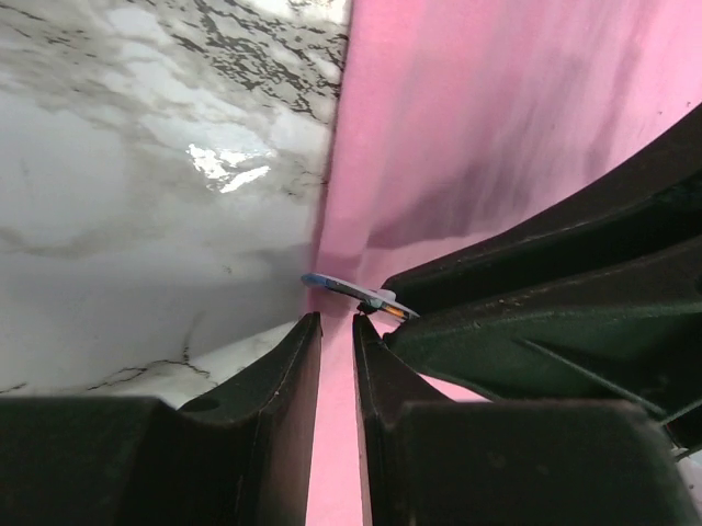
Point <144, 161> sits 9.7 cm from the camera.
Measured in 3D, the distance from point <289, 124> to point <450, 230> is 9.4 cm.
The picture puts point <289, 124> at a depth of 11.4 cm.
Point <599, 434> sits 3.2 cm from the camera.
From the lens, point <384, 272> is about 17.0 cm away.
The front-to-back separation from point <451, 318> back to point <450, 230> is 7.1 cm.
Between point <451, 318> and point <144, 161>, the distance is 8.4 cm.
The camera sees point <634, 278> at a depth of 10.4 cm.
